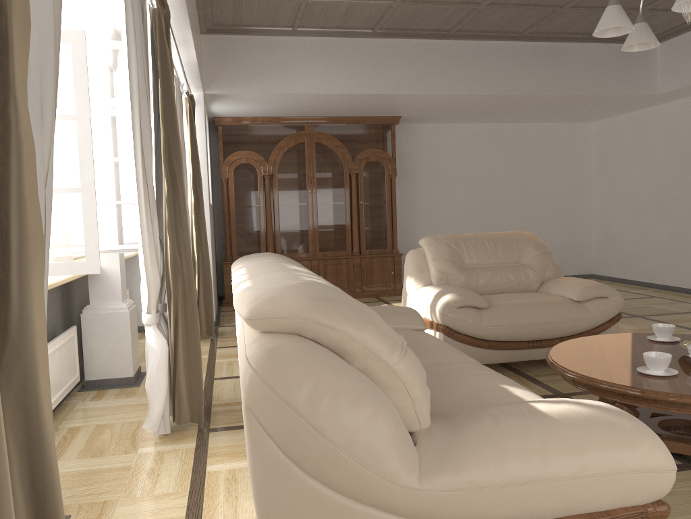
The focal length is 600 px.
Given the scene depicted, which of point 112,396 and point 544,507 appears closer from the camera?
point 544,507

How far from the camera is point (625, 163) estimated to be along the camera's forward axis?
8.12m

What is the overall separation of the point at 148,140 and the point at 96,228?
559 millimetres

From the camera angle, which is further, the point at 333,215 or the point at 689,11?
the point at 333,215

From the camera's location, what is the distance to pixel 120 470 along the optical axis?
2597mm

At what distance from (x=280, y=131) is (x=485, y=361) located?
453cm

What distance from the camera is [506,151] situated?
858 centimetres

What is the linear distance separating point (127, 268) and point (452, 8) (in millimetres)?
3892

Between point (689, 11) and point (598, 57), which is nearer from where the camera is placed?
point (689, 11)

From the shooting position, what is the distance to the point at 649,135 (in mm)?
7637

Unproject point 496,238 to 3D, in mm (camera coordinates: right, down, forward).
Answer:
(1146, -156, 4546)

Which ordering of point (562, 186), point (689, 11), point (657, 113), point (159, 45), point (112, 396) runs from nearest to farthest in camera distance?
point (689, 11) < point (159, 45) < point (112, 396) < point (657, 113) < point (562, 186)

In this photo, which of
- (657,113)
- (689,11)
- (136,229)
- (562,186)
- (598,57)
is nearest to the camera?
(689,11)

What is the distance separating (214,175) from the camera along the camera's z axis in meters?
7.83

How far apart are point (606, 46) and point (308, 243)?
4090mm

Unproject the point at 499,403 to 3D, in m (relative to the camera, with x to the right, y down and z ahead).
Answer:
(0.47, 0.44, 1.84)

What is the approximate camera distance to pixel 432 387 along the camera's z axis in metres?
2.04

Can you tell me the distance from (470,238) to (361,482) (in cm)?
341

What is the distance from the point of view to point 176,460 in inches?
106

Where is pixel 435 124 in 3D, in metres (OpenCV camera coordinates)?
(1.26, -1.88, 8.36)

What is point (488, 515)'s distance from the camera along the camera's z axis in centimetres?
135

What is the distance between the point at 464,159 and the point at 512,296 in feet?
15.6

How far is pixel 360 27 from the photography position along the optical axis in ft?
19.3
